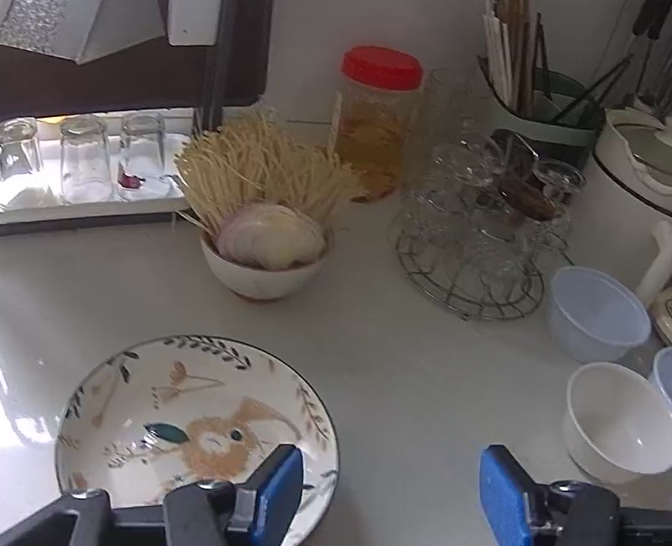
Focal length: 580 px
the counter located at x=394, y=342 range from camera:
20.2 inches
closest between point x=204, y=199 and point x=199, y=112:
point x=204, y=199
measured depth of point x=132, y=430:
14.6 inches
point x=104, y=437 distance to camera:
14.2 inches
point x=45, y=383 vs point x=603, y=313 farther:
point x=603, y=313
